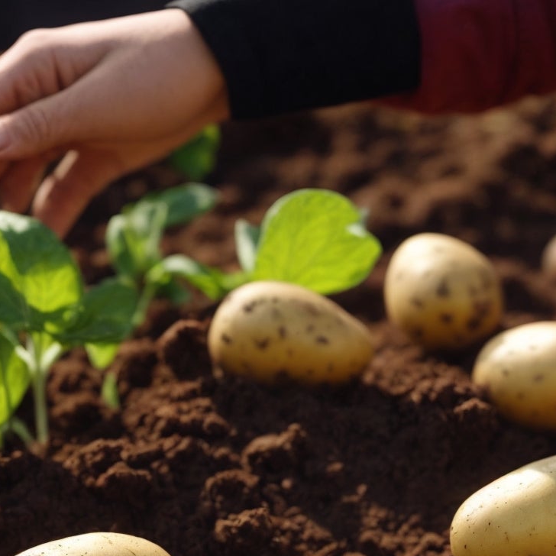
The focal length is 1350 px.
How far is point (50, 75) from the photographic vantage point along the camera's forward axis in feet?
7.29

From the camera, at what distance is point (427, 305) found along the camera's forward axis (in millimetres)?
2406

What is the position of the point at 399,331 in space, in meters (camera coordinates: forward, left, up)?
(2.58, -0.23, -0.10)

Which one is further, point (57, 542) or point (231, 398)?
point (231, 398)

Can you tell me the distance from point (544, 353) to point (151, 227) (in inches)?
30.2

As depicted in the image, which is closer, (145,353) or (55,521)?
(55,521)

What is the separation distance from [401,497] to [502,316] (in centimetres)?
72

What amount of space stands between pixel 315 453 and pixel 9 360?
1.66 ft

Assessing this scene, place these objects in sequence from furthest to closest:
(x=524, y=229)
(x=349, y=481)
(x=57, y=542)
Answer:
(x=524, y=229) → (x=349, y=481) → (x=57, y=542)

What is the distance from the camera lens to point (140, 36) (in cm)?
225

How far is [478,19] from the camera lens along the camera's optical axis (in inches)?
94.9

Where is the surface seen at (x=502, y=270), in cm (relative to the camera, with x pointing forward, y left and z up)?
(304, -50, 2)

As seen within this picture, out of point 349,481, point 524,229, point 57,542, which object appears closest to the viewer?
point 57,542

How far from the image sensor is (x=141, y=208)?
256 centimetres

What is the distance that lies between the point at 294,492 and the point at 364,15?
84 cm

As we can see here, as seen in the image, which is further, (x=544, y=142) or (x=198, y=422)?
(x=544, y=142)

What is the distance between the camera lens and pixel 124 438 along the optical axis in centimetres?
216

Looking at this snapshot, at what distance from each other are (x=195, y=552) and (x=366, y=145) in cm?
189

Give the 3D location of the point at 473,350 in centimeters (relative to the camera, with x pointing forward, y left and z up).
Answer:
(251, -36, -13)

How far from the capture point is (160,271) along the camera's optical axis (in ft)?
8.02

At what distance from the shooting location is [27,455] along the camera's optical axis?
6.79 ft

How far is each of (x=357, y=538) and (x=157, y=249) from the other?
834 millimetres

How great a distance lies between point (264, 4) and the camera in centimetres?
232
